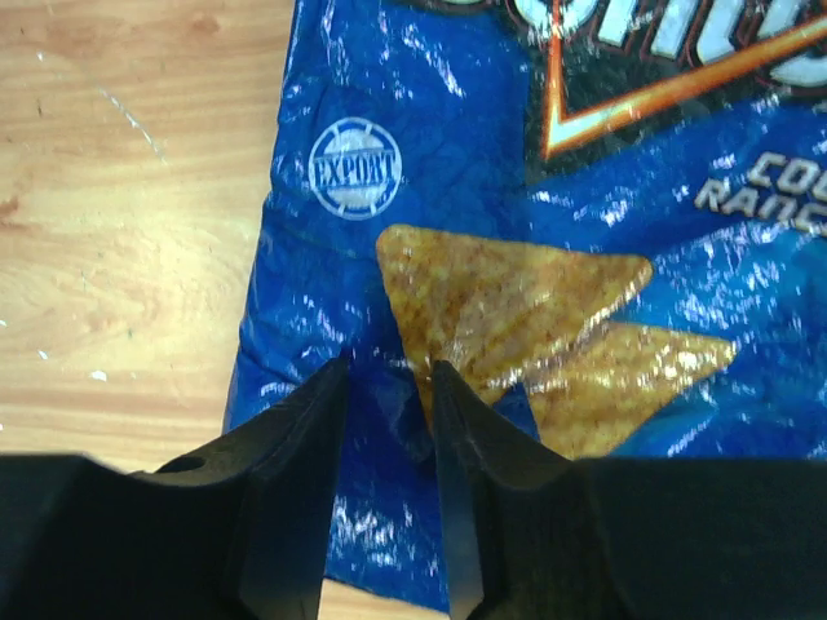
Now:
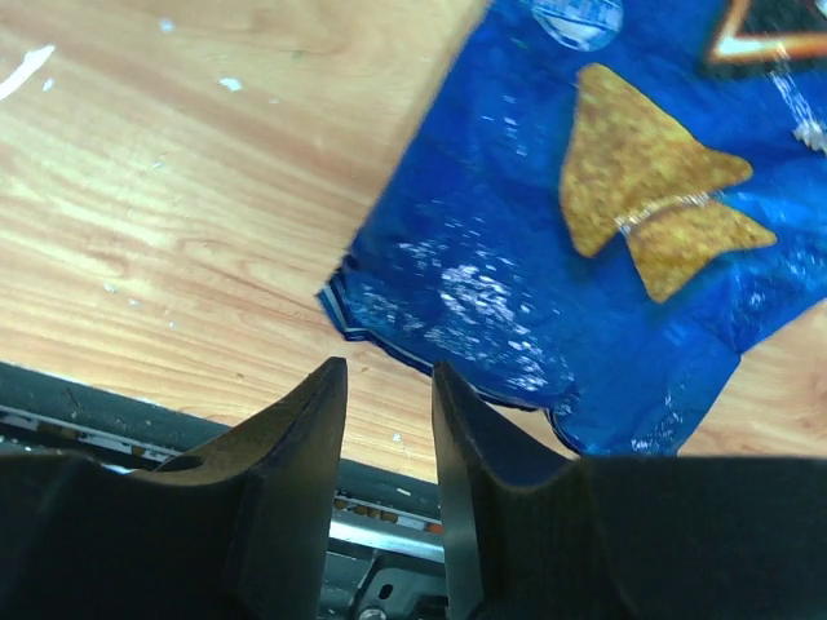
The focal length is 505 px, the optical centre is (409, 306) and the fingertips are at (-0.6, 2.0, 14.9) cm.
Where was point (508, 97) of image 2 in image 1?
[302, 298]
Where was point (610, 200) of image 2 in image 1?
[488, 357]
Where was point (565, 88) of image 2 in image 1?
[367, 264]
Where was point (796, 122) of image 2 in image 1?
[689, 187]
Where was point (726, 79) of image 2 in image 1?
[577, 168]
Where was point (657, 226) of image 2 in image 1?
[564, 373]
